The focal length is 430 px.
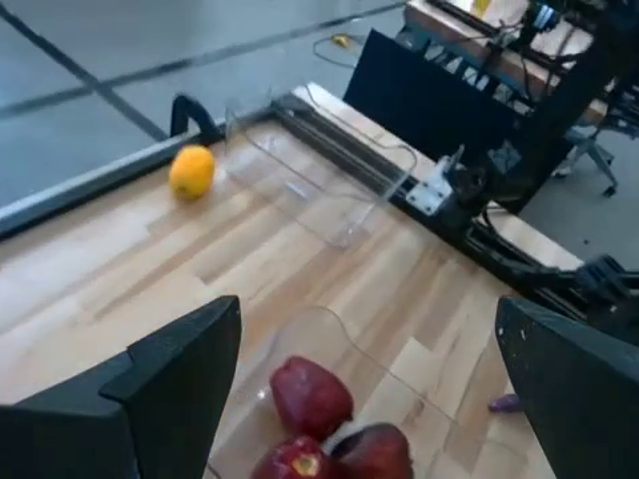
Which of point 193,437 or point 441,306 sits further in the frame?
point 441,306

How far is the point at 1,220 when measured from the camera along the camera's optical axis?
18.87 inches

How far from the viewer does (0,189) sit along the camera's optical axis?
5.044 ft

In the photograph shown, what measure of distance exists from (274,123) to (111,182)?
1.011 feet

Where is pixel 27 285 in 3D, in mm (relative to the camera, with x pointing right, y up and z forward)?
(-301, -48, 451)

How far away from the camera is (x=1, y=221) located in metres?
0.48

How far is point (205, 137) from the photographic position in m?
0.67

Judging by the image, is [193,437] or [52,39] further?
[52,39]

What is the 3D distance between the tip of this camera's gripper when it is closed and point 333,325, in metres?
0.42

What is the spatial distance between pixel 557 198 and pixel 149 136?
7.395 ft

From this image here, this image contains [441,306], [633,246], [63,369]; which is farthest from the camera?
[633,246]

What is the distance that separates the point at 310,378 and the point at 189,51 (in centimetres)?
251.2

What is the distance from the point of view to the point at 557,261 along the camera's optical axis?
728 mm

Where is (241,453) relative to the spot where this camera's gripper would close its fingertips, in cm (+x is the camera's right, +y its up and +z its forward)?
(-8.7, -18.0, 29.4)

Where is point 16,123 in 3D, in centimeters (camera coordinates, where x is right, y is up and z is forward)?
(-121.1, 46.6, 175.6)

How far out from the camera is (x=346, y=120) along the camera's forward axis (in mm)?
830

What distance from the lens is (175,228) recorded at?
1.817 feet

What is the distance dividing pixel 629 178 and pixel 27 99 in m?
3.61

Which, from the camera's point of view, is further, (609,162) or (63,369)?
(609,162)

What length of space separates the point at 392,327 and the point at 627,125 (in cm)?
146.2

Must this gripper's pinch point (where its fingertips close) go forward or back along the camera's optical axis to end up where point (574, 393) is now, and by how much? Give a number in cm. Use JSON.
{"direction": "back", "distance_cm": 3.3}

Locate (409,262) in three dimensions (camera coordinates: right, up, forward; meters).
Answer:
(0.133, -0.035, 0.634)

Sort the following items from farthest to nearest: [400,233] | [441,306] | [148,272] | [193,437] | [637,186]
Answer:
1. [637,186]
2. [400,233]
3. [441,306]
4. [148,272]
5. [193,437]

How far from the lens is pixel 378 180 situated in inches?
28.46

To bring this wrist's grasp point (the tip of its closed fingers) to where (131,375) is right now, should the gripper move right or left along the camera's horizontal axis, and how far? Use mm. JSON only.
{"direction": "left", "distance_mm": 42}

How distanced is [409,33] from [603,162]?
1955 millimetres

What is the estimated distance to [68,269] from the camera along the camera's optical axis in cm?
47.6
